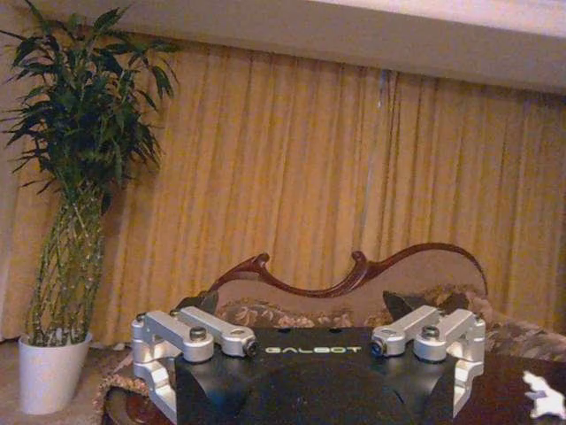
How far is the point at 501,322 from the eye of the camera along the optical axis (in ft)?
5.871

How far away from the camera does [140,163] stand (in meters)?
2.524

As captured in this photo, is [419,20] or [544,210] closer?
[419,20]

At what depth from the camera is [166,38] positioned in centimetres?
254.5

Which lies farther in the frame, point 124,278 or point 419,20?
point 124,278

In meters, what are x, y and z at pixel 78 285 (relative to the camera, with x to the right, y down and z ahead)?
(-1.160, 0.390, 1.948)

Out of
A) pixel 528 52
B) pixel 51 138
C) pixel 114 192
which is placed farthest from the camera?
pixel 114 192

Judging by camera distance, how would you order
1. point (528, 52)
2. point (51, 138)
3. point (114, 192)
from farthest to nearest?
point (114, 192) > point (528, 52) > point (51, 138)

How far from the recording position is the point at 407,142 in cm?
265.7

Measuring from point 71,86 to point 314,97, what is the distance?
1.586 m

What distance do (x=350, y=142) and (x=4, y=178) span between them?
243.3 cm

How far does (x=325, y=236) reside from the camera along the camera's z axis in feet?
8.523

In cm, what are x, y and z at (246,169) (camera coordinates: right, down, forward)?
(-27.8, -34.6, 257.1)

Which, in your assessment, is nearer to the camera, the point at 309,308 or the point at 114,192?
the point at 309,308

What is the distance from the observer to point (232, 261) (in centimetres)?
254.4

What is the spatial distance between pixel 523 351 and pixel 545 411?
1.018 metres

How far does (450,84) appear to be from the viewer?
2.699 meters

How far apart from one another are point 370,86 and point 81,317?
8.157 ft

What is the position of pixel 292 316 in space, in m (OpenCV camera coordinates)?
(0.043, 0.519, 1.805)

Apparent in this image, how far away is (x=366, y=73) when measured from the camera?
264.1 cm

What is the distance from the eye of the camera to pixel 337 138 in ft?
8.554

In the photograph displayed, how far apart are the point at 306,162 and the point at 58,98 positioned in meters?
1.570

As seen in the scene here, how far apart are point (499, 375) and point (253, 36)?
7.580 ft
